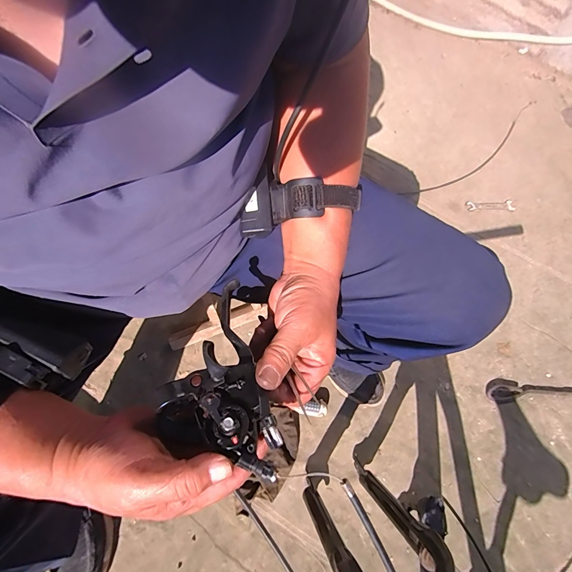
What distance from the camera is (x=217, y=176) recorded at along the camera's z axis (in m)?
0.227

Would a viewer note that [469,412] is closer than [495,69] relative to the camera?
Yes

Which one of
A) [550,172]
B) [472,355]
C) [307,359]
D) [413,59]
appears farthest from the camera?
[413,59]

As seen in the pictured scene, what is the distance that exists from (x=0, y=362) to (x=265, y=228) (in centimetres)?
23.3

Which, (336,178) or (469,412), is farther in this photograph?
(469,412)

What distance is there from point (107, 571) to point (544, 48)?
2006 mm

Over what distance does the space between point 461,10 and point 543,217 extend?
3.056ft

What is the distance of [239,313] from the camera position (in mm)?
748

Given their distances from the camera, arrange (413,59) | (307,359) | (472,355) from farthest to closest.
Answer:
1. (413,59)
2. (472,355)
3. (307,359)

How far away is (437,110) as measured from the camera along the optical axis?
111.7 cm

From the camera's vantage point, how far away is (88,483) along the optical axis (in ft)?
0.680

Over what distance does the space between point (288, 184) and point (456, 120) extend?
1102 mm

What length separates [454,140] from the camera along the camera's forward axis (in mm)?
1059

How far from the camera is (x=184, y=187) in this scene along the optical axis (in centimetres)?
21.5

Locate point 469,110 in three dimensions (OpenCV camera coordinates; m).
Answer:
(0.644, -0.618, 1.129)

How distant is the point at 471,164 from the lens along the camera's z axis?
3.311 feet

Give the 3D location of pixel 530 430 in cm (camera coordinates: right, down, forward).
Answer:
(54.9, 32.4, 72.1)

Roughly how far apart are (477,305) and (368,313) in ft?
0.334

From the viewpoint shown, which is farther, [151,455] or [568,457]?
[568,457]

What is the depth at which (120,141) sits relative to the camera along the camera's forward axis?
6.82 inches

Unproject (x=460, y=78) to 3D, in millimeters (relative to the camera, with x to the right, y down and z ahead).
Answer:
(643, -762, 1183)

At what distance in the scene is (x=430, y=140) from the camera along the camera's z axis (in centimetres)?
104.1

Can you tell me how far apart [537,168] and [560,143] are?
0.134 m
